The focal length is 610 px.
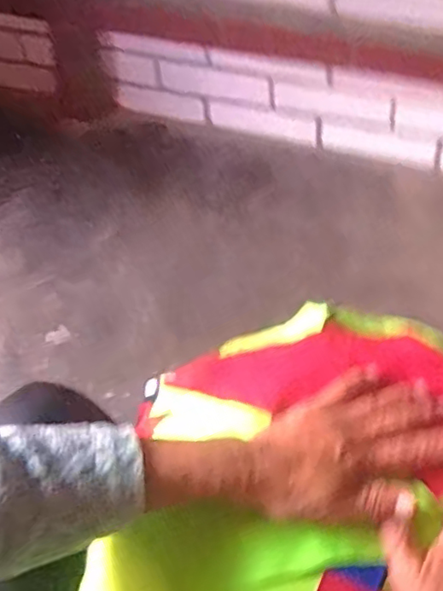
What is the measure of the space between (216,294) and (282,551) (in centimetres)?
79.3

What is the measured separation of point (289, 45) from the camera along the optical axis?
3.816ft

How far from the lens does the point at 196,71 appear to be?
4.136 ft

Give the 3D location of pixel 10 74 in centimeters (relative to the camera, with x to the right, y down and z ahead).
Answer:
(-44.8, -45.9, 150.8)

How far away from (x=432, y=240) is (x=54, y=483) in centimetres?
92.1

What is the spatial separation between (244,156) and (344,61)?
0.254 meters

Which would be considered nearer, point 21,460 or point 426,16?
point 21,460

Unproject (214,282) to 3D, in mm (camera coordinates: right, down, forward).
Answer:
(-9, -16, 1157)

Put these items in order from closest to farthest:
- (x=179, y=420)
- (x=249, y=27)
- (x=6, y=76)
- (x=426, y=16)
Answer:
(x=179, y=420)
(x=426, y=16)
(x=249, y=27)
(x=6, y=76)

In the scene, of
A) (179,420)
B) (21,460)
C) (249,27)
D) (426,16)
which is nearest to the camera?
(21,460)

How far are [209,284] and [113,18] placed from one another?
515 mm

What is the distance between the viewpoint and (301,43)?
1.152 meters

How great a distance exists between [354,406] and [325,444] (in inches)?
1.83

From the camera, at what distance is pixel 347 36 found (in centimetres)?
111.4

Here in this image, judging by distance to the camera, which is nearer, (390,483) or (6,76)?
(390,483)

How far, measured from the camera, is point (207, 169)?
4.219 feet

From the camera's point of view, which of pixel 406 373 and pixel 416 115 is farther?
pixel 416 115

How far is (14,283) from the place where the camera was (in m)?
1.184

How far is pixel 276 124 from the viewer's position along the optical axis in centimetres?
126.5

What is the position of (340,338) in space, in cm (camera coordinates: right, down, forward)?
(9.8, 3.6, 49.7)

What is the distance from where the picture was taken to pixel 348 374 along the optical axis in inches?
18.18

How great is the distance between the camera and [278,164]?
4.187 feet
